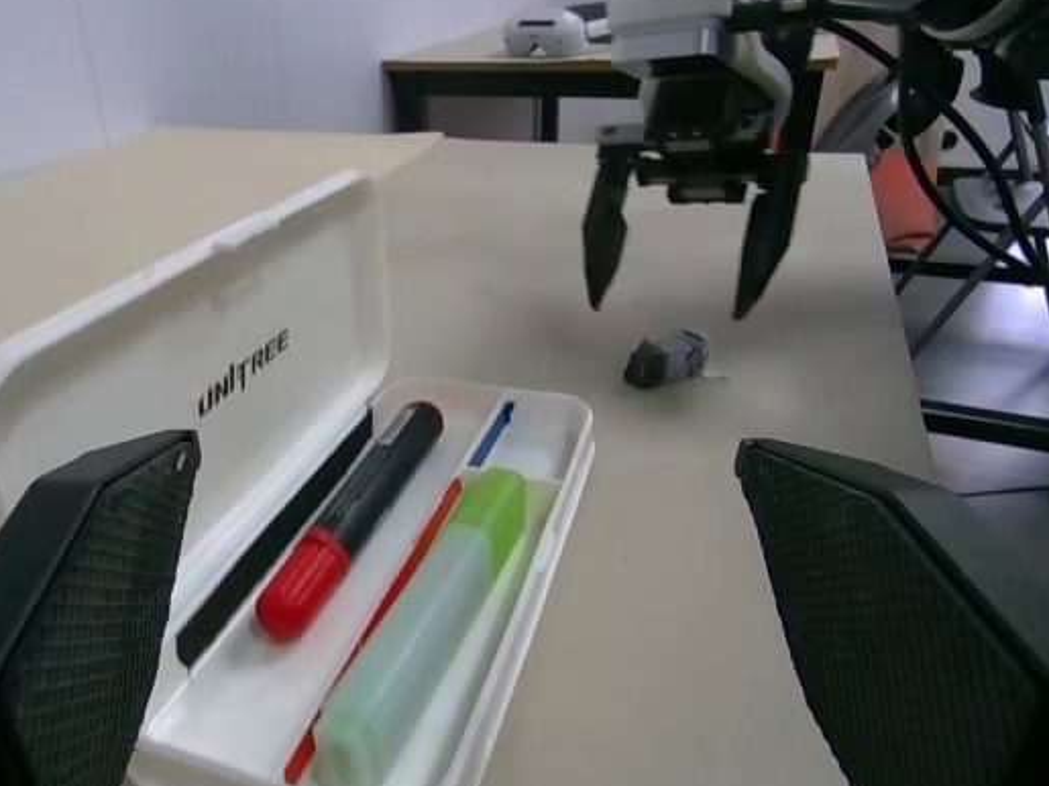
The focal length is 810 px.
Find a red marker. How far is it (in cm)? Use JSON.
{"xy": [359, 506], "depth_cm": 26.2}
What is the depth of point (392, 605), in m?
0.215
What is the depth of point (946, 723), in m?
0.065
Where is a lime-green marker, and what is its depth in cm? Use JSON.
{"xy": [381, 695], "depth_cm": 18.5}
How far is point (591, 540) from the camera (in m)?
0.266
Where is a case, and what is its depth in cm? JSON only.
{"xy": [245, 339], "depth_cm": 24.3}
